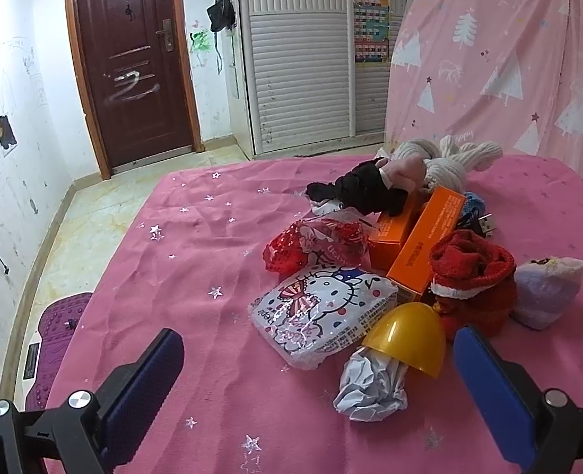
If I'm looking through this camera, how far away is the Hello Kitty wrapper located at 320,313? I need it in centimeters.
about 17.8 cm

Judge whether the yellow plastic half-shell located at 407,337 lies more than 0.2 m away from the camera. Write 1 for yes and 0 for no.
0

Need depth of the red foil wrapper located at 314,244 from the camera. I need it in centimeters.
about 21.2 cm

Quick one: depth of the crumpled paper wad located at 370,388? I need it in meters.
about 0.143 m

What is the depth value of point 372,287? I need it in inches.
about 7.3 in

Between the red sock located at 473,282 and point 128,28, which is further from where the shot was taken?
point 128,28

